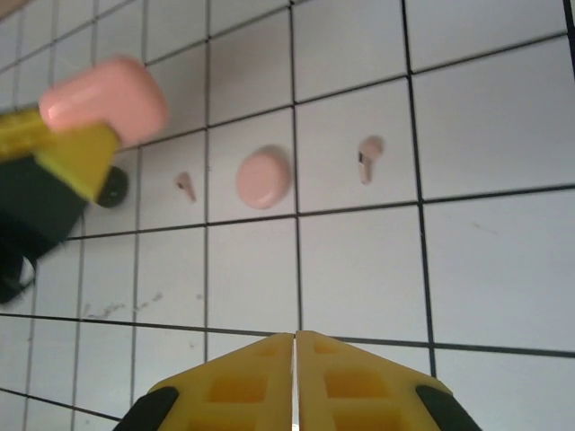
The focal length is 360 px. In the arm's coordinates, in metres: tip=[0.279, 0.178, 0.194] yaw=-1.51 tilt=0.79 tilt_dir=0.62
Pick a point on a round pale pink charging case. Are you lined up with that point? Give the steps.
Round pale pink charging case: pixel (264, 177)
Where the gripper would land if lowered vertically: (416, 308)
Error right in the image ≈ -0.110 m
Error up in the image ≈ 0.108 m
Image right, in the arm's axes = (cos(yaw), sin(yaw)) = (cos(-1.51), sin(-1.51)) = (0.061, -0.998)
Image up, in the arm's axes = (-sin(yaw), cos(yaw)) = (0.998, 0.061)
Move = error right × image right + error up × image up = -0.110 × (0.061, -0.998) + 0.108 × (0.998, 0.061) = (0.101, 0.116) m
Target = tip + move = (0.279, 0.178) + (0.101, 0.116) = (0.380, 0.294) m
Distance to move = √(0.101² + 0.116²) = 0.154 m
Lined up (within 0.02 m)? 0.154 ≥ 0.02, so no
